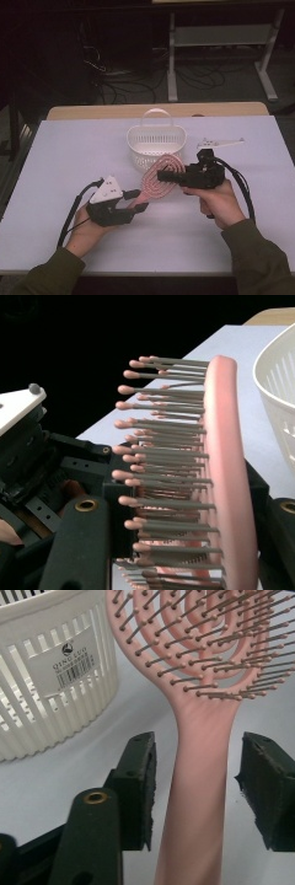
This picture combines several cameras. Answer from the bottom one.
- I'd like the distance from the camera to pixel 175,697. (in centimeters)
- 9 centimetres
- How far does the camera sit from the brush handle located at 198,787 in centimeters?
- 8 centimetres
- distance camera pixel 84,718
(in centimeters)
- 21 centimetres
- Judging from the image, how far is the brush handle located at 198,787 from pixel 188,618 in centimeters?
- 6 centimetres
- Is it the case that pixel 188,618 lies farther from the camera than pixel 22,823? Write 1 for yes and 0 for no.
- 0
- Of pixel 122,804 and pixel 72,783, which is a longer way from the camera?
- pixel 72,783
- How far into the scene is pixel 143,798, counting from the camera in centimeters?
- 8 centimetres
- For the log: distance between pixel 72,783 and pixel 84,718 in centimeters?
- 5 centimetres
